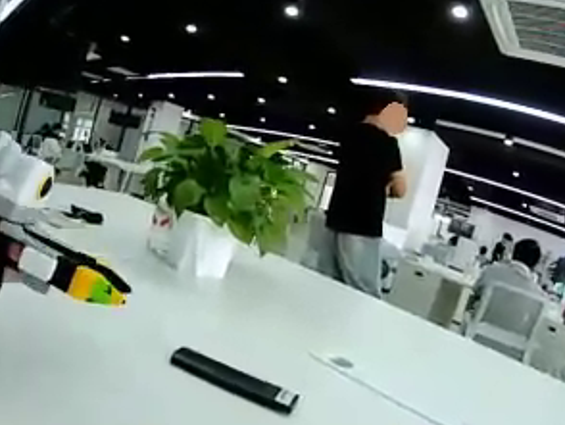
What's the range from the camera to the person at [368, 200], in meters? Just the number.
2.156

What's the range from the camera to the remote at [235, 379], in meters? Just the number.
0.438

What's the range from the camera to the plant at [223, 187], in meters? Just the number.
0.765

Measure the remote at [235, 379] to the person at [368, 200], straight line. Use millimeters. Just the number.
1928

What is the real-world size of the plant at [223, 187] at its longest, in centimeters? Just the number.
35.4

